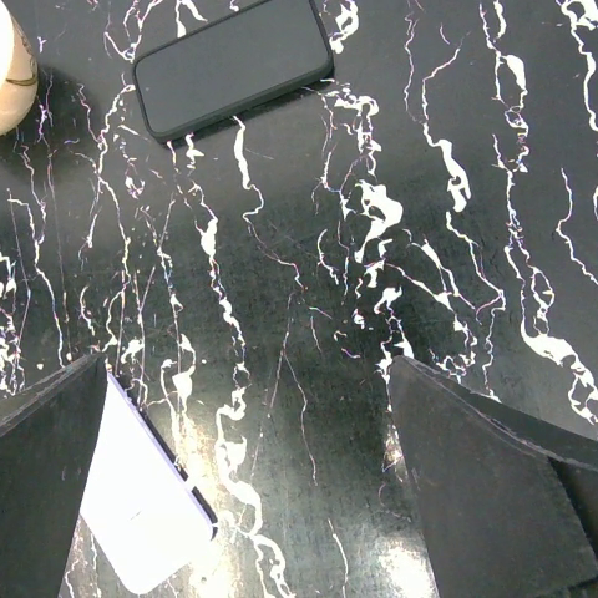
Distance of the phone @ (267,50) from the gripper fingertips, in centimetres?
Around 30.0 cm.

